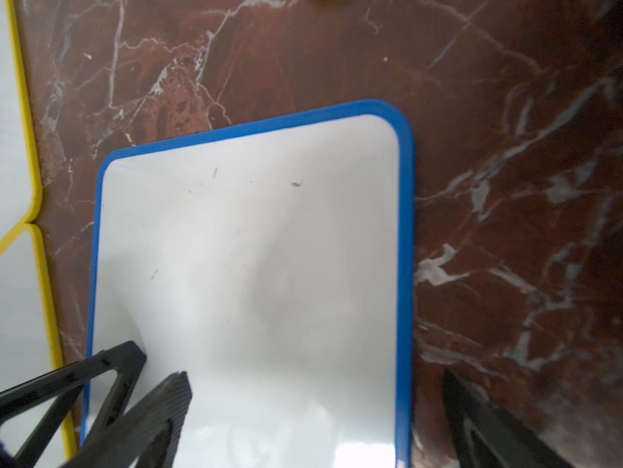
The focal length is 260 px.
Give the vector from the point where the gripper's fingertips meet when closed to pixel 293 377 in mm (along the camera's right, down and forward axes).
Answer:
(-10, 11, 28)

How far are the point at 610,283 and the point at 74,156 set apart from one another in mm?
322

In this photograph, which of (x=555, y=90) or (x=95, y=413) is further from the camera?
(x=95, y=413)

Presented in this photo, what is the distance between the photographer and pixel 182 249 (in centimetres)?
15.3

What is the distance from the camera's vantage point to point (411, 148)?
0.11 metres

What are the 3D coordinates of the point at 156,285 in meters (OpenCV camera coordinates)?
(-0.093, 0.029, 0.160)

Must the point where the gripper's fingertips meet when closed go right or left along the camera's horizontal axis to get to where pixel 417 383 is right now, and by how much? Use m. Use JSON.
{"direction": "right", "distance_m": 0.040}

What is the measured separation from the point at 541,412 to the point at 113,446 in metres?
0.12

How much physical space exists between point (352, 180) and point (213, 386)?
0.12 meters

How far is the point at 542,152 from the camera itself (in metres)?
0.09

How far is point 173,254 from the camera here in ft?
0.51

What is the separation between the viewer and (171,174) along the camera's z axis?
0.524 ft

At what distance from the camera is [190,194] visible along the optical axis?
153 mm

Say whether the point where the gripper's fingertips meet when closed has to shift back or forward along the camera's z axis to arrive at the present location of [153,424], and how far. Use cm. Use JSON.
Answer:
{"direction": "back", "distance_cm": 2.0}

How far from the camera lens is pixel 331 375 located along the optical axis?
115 millimetres

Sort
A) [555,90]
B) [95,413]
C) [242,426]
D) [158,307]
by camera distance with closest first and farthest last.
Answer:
[555,90] → [242,426] → [158,307] → [95,413]

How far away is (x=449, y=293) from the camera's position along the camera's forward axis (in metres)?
0.10

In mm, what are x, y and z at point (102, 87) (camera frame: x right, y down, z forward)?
(-159, -104, 202)

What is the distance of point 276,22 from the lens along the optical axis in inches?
5.43

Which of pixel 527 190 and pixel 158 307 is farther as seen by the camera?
pixel 158 307

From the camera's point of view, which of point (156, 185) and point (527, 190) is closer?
point (527, 190)

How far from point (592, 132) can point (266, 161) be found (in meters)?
0.12

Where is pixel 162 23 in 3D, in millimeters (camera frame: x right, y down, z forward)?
(-99, -130, 176)

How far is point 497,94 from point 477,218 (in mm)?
42

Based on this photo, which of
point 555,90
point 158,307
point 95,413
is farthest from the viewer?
point 95,413

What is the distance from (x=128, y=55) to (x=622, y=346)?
29.3cm

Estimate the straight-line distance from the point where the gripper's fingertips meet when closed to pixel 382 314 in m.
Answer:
0.04
